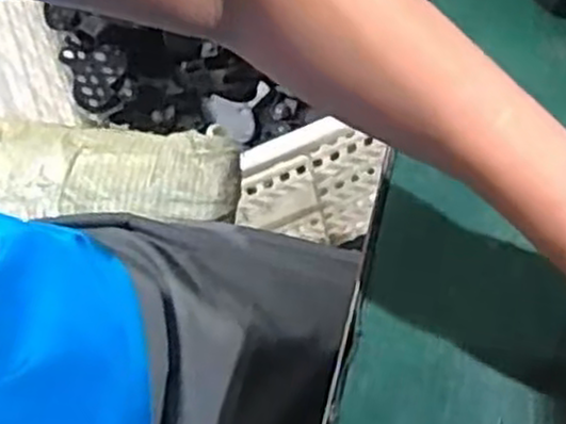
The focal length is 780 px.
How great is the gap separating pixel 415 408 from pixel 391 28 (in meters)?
0.198

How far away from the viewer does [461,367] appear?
0.403 metres

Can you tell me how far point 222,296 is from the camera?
20.01 inches

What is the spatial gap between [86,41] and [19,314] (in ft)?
2.691

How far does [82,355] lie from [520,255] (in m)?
0.232

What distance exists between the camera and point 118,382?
1.457ft

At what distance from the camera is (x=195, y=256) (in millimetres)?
528

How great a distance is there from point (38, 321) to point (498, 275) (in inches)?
9.10

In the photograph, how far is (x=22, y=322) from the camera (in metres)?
0.408

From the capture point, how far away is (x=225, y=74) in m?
1.142

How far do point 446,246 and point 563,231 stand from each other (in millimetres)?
98

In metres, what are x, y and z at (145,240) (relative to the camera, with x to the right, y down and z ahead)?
(-0.085, 0.017, 0.534)

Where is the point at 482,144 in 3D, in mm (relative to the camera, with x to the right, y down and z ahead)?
(84, -28, 321)

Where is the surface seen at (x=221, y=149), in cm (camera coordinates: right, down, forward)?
(-4.7, -5.1, 64.7)

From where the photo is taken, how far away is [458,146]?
32.6cm

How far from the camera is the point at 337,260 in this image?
1.839ft

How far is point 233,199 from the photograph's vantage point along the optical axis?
64.1cm

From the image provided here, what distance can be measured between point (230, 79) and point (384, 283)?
773 millimetres
